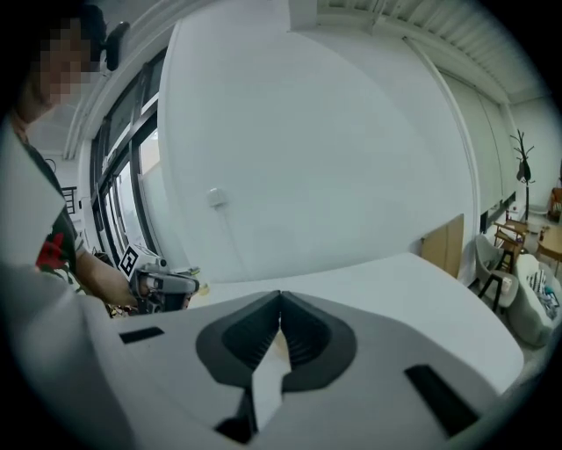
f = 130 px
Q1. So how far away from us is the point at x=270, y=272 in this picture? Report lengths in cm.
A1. About 73.3cm

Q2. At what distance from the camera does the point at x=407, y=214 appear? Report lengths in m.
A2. About 0.594m

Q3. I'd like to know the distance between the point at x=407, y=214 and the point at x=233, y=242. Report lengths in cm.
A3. About 101.2cm

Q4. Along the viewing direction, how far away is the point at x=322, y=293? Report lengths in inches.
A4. About 17.5in

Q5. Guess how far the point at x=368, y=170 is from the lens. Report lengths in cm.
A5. About 57.6cm

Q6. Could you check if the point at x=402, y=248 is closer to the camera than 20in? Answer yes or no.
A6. No

